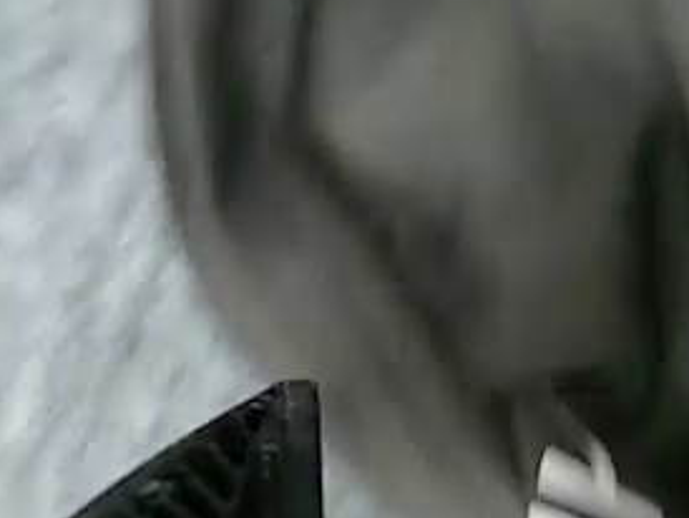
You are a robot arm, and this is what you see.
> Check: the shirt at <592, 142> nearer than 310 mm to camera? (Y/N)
Y.
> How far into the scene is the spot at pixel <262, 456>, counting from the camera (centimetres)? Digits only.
12.1
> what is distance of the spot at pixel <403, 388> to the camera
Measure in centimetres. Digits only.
14.5
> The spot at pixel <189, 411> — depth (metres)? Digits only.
0.158
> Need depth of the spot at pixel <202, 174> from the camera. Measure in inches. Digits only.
5.5
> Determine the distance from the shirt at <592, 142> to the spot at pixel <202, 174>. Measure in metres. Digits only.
0.048
